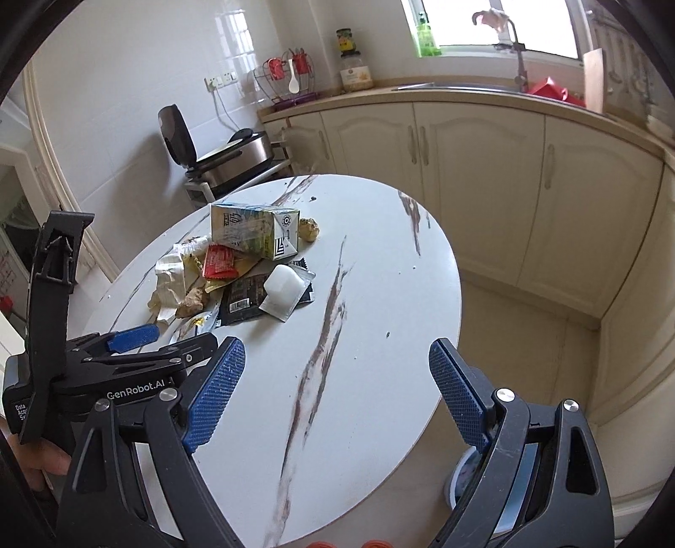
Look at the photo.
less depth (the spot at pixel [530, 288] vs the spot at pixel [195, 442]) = spot at pixel [195, 442]
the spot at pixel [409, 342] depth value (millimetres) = 167
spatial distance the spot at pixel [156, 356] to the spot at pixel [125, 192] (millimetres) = 1136
